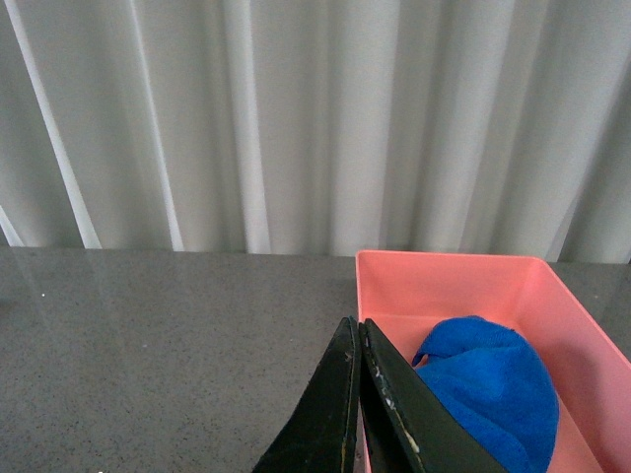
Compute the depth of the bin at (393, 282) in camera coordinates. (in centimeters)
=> 54.5
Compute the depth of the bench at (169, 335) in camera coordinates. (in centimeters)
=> 53.1
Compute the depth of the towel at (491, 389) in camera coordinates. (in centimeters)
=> 36.3
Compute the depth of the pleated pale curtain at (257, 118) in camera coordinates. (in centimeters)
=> 58.1
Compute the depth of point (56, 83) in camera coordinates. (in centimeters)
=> 57.5
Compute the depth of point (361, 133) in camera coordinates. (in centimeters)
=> 59.9
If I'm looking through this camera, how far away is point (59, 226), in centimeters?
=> 74.2
